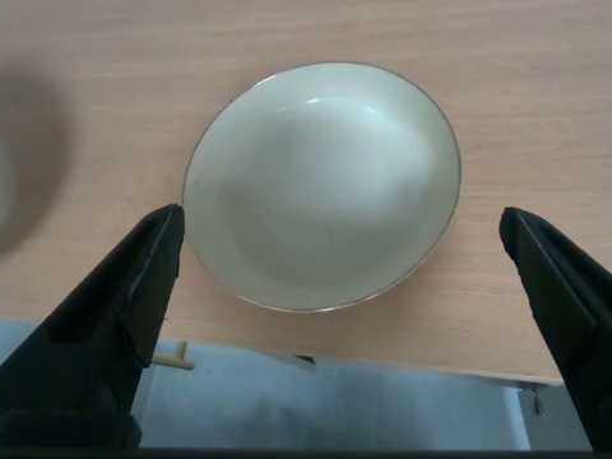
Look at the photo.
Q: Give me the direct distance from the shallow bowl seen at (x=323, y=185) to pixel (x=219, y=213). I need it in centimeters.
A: 6.5 centimeters
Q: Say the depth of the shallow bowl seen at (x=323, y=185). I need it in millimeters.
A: 249 millimeters
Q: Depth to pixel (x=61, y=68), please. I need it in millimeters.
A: 362 millimeters
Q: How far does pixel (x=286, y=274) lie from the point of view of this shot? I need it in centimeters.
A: 23.0 centimeters
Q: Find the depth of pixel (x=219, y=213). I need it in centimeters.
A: 25.4 centimeters
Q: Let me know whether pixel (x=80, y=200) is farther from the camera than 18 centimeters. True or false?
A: true
